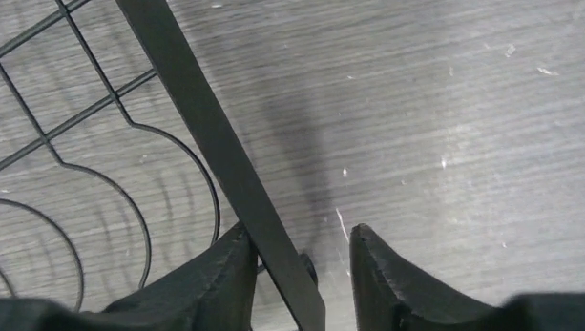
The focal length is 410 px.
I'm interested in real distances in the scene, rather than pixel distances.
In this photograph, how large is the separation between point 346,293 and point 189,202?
0.086 meters

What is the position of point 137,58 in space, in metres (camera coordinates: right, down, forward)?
(-0.068, -0.047, 0.186)

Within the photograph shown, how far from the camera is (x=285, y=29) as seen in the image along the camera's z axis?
0.583 feet

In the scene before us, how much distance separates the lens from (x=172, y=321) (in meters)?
0.061

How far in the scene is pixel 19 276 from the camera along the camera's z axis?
21.0 centimetres

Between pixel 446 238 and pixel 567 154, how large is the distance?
0.210 ft

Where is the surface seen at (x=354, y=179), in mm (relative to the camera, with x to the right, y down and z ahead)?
(28, 7, 186)

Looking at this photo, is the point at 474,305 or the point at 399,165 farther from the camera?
the point at 399,165

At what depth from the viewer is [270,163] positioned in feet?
0.617

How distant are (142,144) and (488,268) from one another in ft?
0.558

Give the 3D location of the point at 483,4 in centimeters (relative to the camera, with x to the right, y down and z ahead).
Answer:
(7.9, -6.6, 16.8)

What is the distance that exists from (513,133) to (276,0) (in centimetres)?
11.7

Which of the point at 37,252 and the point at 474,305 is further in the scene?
the point at 37,252

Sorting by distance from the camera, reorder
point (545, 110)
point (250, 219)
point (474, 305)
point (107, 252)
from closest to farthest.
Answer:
point (474, 305) < point (250, 219) < point (545, 110) < point (107, 252)

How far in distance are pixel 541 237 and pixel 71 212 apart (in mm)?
221

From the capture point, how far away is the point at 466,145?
178mm

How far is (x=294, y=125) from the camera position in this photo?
0.604 ft

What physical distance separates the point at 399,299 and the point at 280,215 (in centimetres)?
11.8

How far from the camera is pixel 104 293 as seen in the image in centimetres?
20.7

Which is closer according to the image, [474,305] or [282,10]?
[474,305]

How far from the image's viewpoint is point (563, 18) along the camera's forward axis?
0.544ft

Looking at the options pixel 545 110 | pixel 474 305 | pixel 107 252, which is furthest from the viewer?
pixel 107 252

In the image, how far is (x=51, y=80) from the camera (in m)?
0.191
